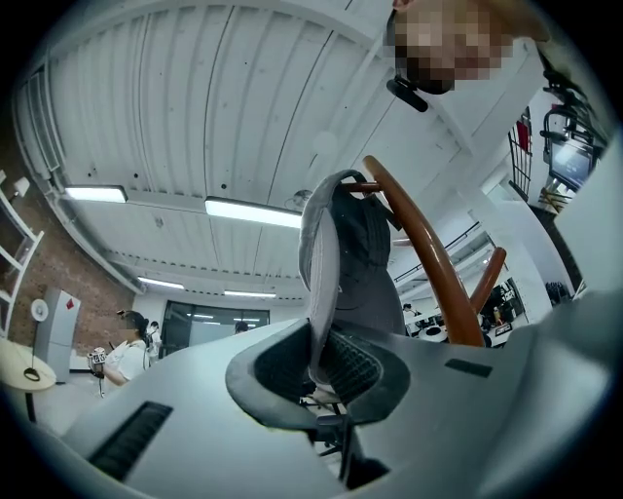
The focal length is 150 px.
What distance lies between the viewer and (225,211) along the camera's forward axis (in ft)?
4.180

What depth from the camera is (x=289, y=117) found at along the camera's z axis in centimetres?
99.1

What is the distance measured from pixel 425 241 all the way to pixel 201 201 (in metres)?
2.032

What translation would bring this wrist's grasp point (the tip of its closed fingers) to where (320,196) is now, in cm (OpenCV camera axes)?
(0.3, -10.5, 3.0)

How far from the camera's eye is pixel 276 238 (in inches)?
90.25

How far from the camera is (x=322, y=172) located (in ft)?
4.803

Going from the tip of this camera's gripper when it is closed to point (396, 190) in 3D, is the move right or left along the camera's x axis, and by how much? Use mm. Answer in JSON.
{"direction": "right", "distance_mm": 123}

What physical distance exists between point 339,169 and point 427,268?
5.160 feet

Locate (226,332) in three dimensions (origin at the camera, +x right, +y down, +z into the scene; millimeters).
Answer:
(-2602, 2627, 3880)

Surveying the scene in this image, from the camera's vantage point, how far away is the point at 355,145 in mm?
1235

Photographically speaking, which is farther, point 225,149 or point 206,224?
point 206,224

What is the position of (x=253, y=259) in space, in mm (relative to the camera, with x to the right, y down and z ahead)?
(-1085, 213, 2737)

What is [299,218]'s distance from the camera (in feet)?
4.847

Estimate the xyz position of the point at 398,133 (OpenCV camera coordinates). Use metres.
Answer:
(0.889, -1.160, 1.120)

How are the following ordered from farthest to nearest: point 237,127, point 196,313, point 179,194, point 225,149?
point 196,313, point 179,194, point 225,149, point 237,127

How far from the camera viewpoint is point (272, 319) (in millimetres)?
4676

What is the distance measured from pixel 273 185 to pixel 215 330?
4.701 m

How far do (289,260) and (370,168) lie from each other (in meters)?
2.729

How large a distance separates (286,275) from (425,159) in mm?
3348

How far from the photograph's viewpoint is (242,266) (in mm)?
2917

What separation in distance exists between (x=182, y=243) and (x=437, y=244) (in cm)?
303.3

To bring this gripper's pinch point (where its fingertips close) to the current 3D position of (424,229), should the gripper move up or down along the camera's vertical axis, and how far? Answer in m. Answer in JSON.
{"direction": "up", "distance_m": 0.076}

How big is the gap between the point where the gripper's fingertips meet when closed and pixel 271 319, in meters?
5.316

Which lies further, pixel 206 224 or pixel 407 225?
pixel 206 224

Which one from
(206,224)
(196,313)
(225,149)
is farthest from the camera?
(196,313)

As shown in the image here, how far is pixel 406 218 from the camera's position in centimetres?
17.0
